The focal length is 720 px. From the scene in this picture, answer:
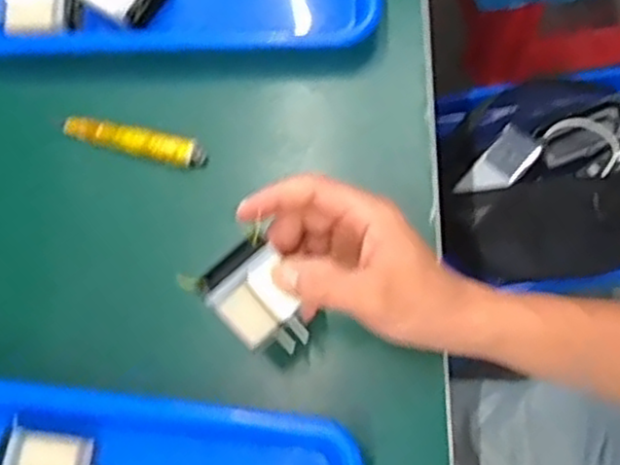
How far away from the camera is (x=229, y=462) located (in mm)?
457

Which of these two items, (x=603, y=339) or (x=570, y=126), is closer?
(x=603, y=339)

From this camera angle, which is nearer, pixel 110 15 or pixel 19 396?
pixel 19 396

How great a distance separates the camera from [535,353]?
42.9 cm

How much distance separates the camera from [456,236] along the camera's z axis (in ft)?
2.517

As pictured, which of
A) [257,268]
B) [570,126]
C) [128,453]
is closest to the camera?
[257,268]

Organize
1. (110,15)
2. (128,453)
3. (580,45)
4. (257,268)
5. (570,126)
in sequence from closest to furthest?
(257,268)
(128,453)
(110,15)
(570,126)
(580,45)

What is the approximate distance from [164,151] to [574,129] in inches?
19.10

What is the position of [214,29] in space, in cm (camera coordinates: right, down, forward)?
(-7.1, -15.5, 56.6)

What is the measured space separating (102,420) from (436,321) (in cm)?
21.2

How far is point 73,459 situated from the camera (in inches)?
17.55

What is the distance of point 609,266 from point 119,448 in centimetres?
55.5

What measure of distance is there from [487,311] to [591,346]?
0.234 ft

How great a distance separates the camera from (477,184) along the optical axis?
77.3cm

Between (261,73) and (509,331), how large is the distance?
274 mm

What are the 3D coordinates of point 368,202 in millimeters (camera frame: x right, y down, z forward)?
(34, -17, 417)

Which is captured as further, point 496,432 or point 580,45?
point 580,45

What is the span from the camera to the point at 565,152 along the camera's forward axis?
80.6cm

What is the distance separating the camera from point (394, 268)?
0.408 meters

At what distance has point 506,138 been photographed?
0.807 metres

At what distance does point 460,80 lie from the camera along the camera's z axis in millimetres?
1258

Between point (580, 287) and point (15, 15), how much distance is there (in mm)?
586

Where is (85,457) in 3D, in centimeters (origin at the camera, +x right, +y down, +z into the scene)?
(-13.0, 13.3, 45.2)
